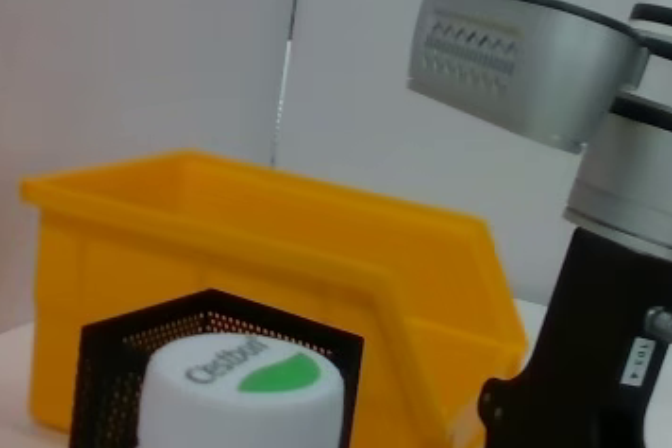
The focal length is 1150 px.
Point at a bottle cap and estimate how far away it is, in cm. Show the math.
Position in the image: (238, 409)
Edges: (141, 418), (341, 434)
Size in pixels = √((341 − 141)² + (434 − 418)²) = 201 px
Physical size ≈ 3.1 cm
Distance = focal length × physical size ÷ size in pixels = 1150 × 3.1 ÷ 201 = 17.7 cm
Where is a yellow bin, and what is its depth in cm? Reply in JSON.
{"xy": [142, 233], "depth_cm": 50.0}
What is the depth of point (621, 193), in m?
0.385
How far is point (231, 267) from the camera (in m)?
0.491
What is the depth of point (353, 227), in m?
0.614
